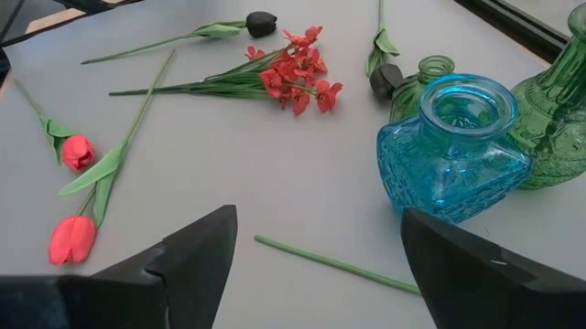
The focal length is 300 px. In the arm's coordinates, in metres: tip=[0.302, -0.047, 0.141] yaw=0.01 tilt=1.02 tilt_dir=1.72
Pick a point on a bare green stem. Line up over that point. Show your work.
Bare green stem: at (339, 265)
Where the gripper would land: (353, 305)
Error right in the picture ≈ -0.008 m
Error up in the picture ≈ 0.030 m
Picture right, in the arm's axes = (cos(yaw), sin(yaw)) = (cos(0.01), sin(0.01)) = (1.000, 0.010)
Picture up, in the arm's axes = (-sin(yaw), cos(yaw)) = (-0.010, 1.000)
Move = error right * picture right + error up * picture up = -0.008 * (1.000, 0.010) + 0.030 * (-0.010, 1.000) = (-0.008, 0.030) m
Target = tip + move = (0.302, -0.047) + (-0.008, 0.030) = (0.294, -0.017) m
Length of the move = sqrt((-0.008)^2 + 0.030^2) = 0.031 m
Lined up before the move (within 0.02 m)? 0.031 >= 0.02, so no
